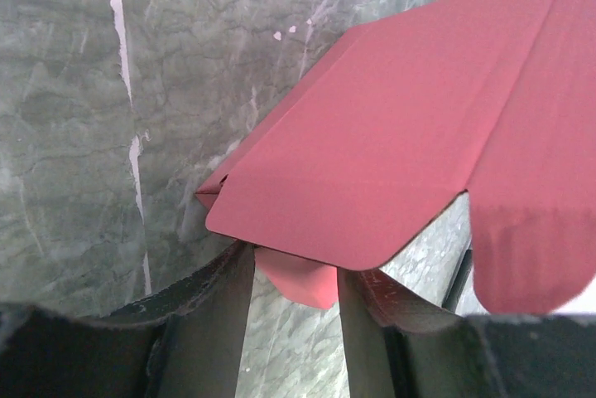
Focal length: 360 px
How far sideways must you move the gripper to be aligned with the cardboard at pixel (396,132)? Report lengths in centimetres. right 3.2
